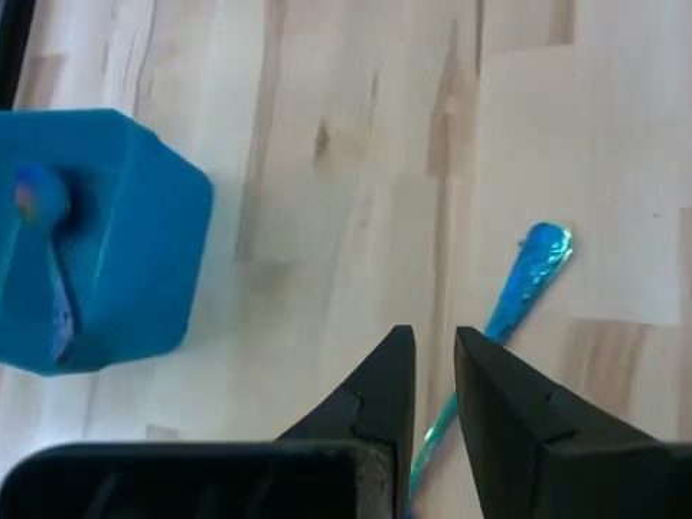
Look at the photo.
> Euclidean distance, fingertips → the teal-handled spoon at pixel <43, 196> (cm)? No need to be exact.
I'd put it at 30 centimetres.
